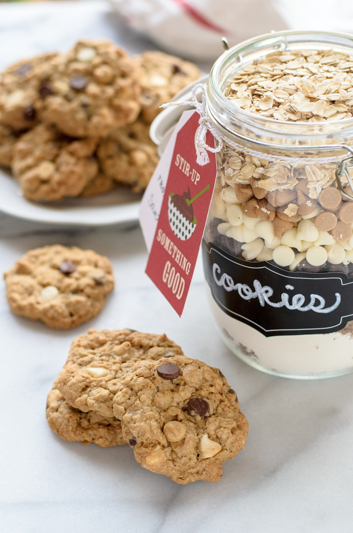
A ruler laid along the red gift tag would read about 9 centimetres.
To grasp the oatmeal cookie @ (x=180, y=418), the gripper must open about 6 centimetres.
